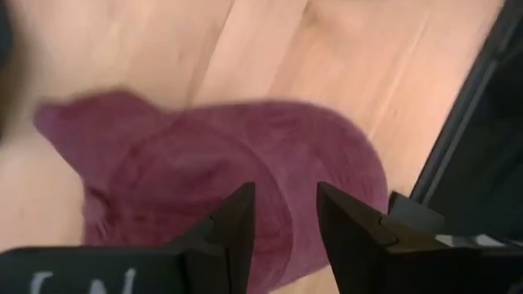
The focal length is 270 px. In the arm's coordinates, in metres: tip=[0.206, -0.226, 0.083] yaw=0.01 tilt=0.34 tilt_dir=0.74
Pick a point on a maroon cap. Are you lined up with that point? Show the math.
Maroon cap: at (160, 162)
Spot straight below the gripper: (242, 156)
Gap right in the picture ≈ -0.061 m
Gap up in the picture ≈ 0.002 m
Picture right, in the arm's axes = (cos(yaw), sin(yaw)) = (cos(0.01), sin(0.01)) = (1.000, 0.010)
Picture up, in the arm's axes = (-sin(yaw), cos(yaw)) = (-0.010, 1.000)
Move = gap right × picture right + gap up × picture up = -0.061 × (1.000, 0.010) + 0.002 × (-0.010, 1.000) = (-0.061, 0.001) m
New position = tip + move = (0.206, -0.226) + (-0.061, 0.001) = (0.145, -0.225) m
Distance to move = √((-0.061)² + 0.001²) = 0.061 m
Lined up (within 0.02 m)? 0.061 ≥ 0.02, so no
